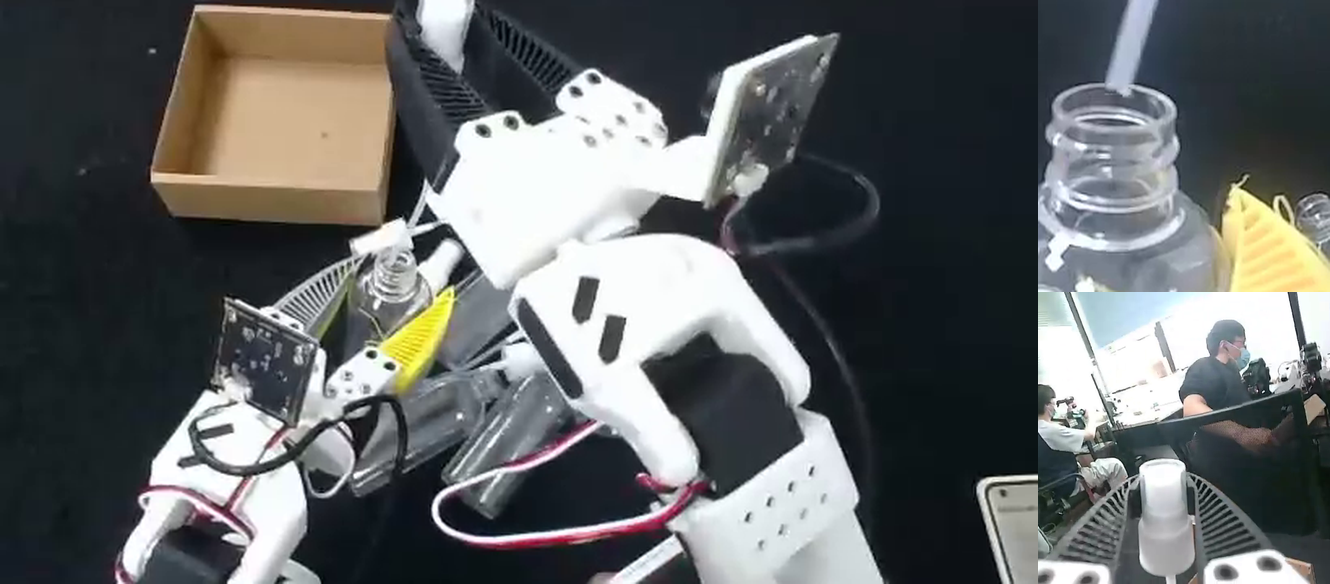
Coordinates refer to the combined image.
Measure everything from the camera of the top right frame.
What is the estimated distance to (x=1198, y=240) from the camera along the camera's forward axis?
4.40 inches

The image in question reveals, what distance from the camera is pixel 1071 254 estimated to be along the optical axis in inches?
4.23

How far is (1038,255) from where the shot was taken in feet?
0.357

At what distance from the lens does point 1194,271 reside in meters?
0.109

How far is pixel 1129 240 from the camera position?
0.107 metres

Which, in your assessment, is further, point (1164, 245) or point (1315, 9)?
point (1315, 9)

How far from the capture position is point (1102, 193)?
0.105 meters

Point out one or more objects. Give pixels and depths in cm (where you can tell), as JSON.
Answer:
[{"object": "uncapped bottle", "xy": [1113, 153], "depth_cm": 10.3}, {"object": "clear plastic bottle", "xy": [1113, 242]}]

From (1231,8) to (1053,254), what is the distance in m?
0.445

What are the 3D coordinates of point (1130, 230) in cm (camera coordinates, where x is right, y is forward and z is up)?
(-0.8, 10.7, -1.3)

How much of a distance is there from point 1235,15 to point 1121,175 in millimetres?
433

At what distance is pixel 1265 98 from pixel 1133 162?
1.131 ft

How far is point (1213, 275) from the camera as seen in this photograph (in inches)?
4.36

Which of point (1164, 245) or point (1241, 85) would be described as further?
point (1241, 85)

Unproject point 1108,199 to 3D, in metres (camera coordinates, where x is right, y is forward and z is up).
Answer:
(-0.012, 0.105, -0.008)

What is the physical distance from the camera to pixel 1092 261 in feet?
0.350

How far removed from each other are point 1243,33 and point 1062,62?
0.137 metres
